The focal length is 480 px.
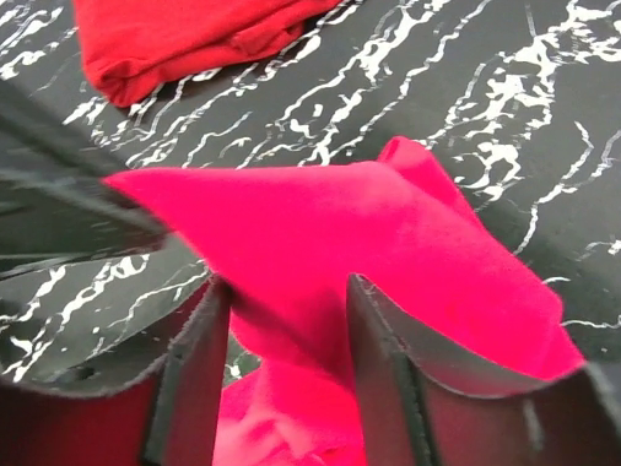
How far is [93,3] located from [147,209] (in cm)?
42.8

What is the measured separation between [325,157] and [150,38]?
0.196m

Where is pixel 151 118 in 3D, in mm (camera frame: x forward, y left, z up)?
(419, 141, 102)

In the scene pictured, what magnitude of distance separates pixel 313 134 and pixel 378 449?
0.296 metres

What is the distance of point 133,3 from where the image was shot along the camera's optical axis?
43.1 centimetres

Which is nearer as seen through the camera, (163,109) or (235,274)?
(235,274)

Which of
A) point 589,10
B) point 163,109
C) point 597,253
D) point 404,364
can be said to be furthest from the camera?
point 163,109

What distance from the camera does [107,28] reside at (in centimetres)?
42.5

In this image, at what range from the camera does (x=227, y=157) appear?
15.22 inches

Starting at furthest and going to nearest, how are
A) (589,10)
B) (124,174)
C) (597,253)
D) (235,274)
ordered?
1. (589,10)
2. (597,253)
3. (235,274)
4. (124,174)

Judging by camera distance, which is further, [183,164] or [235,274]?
[183,164]

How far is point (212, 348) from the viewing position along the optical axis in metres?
0.124

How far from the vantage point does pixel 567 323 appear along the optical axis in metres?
0.293

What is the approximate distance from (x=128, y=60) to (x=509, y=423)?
1.443ft

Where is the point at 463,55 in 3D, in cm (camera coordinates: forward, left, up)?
(36.8, -11.7, 13.6)

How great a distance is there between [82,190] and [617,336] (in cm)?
30.1

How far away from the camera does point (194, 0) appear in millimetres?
417

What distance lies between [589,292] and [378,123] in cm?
18.1

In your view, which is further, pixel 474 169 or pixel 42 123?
pixel 474 169

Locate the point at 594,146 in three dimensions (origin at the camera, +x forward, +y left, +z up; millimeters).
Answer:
(323, -189, 58)

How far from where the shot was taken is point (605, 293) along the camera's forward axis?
11.55 inches

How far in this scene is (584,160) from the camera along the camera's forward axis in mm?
322

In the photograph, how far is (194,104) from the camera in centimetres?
41.2
